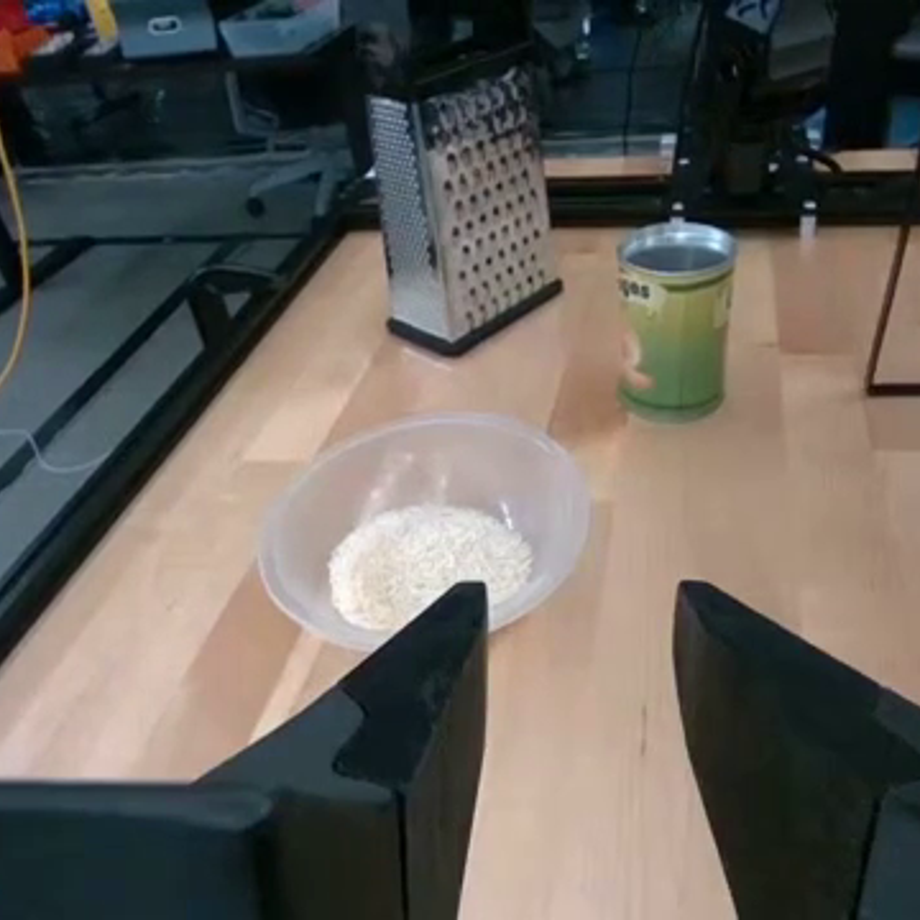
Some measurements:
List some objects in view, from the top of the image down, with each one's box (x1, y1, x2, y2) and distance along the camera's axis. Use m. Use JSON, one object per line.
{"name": "metal box grater", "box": [368, 66, 562, 355], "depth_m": 0.538}
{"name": "office chair", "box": [225, 72, 353, 217], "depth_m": 2.673}
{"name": "green tin can", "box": [618, 222, 736, 422], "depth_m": 0.448}
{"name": "clear plastic bowl", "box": [258, 414, 590, 652], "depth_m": 0.444}
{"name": "white rice", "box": [330, 503, 532, 631], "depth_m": 0.417}

